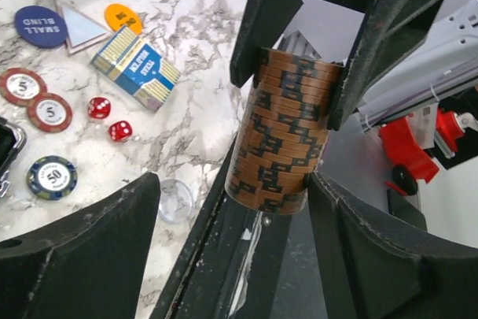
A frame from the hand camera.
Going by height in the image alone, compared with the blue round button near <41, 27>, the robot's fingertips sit lower.
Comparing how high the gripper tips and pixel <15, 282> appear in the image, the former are higher.
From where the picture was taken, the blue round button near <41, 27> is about 34.7cm away.
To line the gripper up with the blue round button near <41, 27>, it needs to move 20.7cm left.
